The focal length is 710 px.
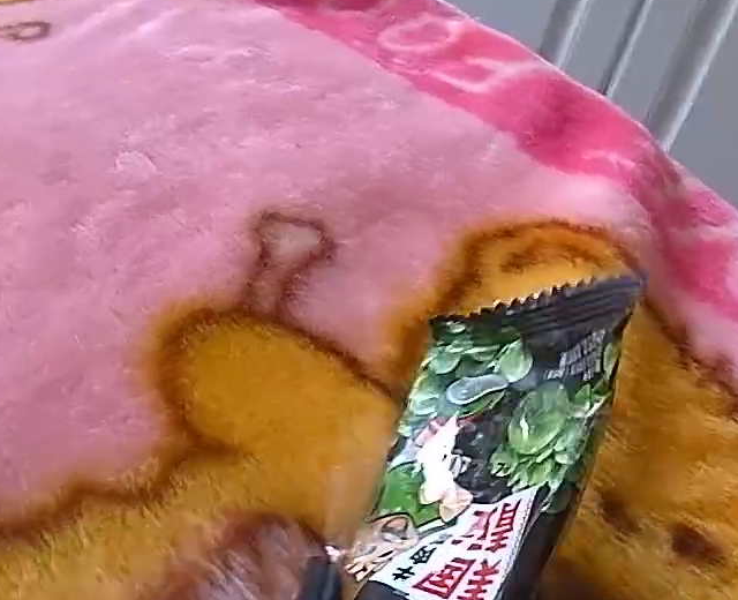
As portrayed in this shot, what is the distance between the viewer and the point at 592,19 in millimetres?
746

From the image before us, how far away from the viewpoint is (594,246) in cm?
19.6

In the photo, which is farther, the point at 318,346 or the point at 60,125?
the point at 60,125

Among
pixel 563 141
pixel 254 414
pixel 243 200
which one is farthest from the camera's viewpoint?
pixel 563 141

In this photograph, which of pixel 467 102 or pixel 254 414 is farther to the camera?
pixel 467 102

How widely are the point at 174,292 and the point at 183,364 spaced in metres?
0.02

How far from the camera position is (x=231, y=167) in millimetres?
208

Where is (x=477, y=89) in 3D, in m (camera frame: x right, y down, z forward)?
(0.041, -0.083, 0.267)

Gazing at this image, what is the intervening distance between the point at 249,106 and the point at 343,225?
67 mm

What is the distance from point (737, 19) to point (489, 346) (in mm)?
687

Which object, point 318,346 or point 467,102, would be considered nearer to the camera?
point 318,346

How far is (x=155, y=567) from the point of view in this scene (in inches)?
4.74

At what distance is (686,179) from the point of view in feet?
0.86

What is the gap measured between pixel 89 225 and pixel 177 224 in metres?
0.02

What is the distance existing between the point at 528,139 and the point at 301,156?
8.3 centimetres

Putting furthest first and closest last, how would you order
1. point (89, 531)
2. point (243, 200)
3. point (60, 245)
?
point (243, 200), point (60, 245), point (89, 531)

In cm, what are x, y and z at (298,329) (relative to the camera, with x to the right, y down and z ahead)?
(-1.7, 0.7, 16.7)

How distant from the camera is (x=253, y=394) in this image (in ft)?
0.50

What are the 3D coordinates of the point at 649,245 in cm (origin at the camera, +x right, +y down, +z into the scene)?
(8.6, -1.9, 20.8)

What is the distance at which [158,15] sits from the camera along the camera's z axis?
28.1 centimetres

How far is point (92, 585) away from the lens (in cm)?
11.5

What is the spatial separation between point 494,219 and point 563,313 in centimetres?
9.4

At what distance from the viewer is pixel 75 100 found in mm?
225
